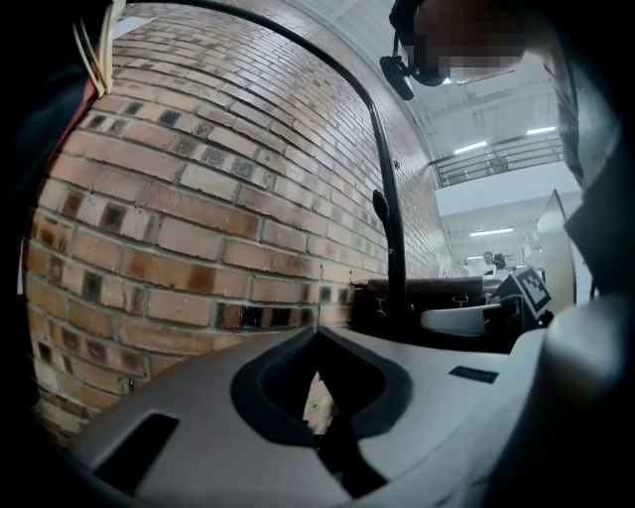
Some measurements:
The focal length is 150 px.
Give the depth of the spot at (x=213, y=134) relative to the camera.
a. 485 millimetres
b. 245 millimetres
c. 683 millimetres
d. 344 millimetres
b. 245 millimetres
Depth order question: does the spot at (x=409, y=185) come after the spot at (x=424, y=175) going away from the camera?
a. No
b. Yes
a. No
what is distance of the spot at (x=251, y=196) to the camera
a. 79 millimetres
b. 301 millimetres
c. 123 millimetres
d. 193 millimetres
b. 301 millimetres
